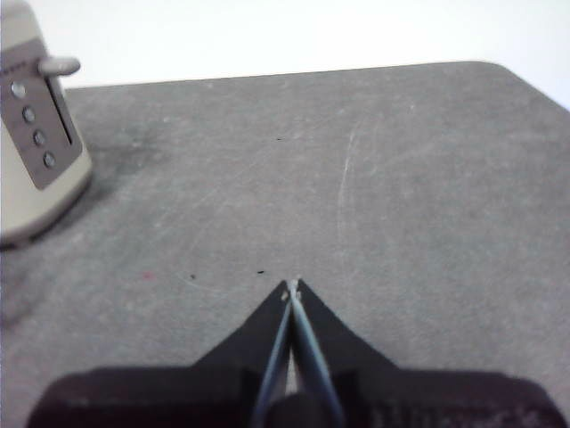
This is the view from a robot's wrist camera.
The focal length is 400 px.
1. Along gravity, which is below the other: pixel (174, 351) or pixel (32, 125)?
It's pixel (174, 351).
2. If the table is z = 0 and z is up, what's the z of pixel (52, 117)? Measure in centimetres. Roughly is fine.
It's 9 cm up.
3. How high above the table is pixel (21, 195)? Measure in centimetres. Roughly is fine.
It's 5 cm up.
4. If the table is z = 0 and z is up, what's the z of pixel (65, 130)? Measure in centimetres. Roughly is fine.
It's 7 cm up.
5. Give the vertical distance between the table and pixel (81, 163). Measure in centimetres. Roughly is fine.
It's 4 cm up.
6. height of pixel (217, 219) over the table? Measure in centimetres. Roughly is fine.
It's 0 cm up.
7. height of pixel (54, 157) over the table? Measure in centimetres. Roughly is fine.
Its height is 6 cm.
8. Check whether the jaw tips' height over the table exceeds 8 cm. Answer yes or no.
Yes
